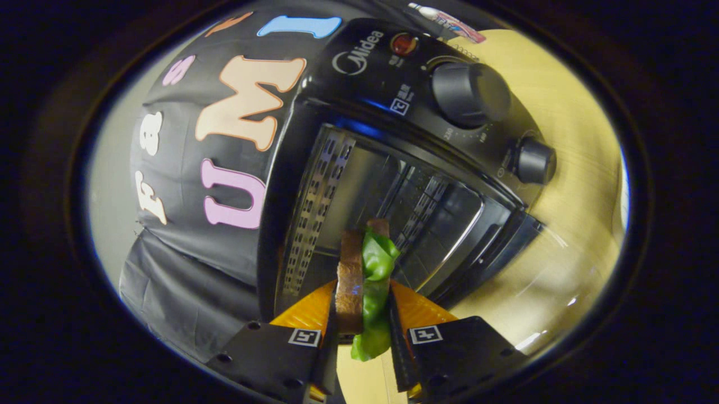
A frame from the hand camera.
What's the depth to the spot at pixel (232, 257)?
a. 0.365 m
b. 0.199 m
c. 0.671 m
c.
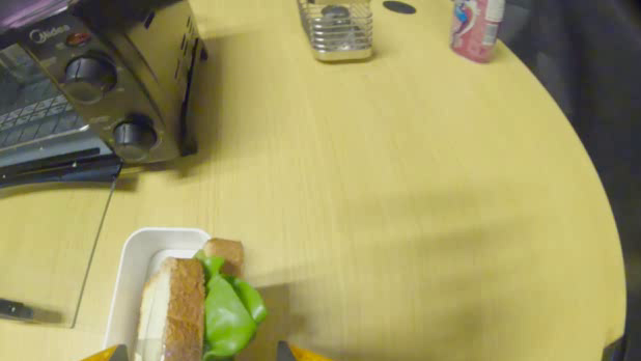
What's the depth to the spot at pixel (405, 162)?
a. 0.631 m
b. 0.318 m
b.
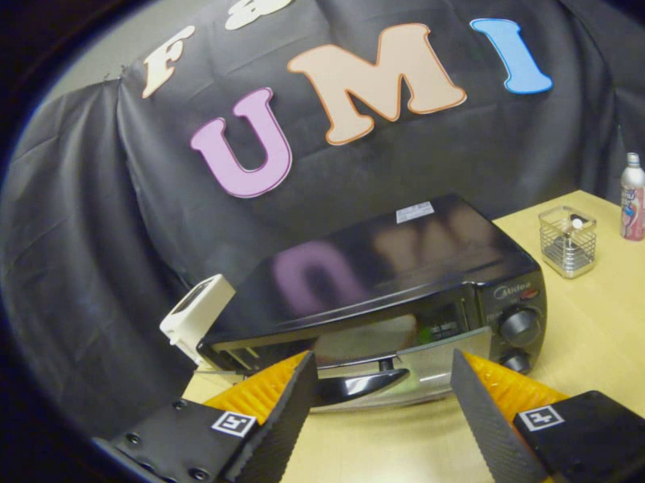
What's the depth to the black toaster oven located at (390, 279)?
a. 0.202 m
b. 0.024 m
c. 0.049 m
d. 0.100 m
a.
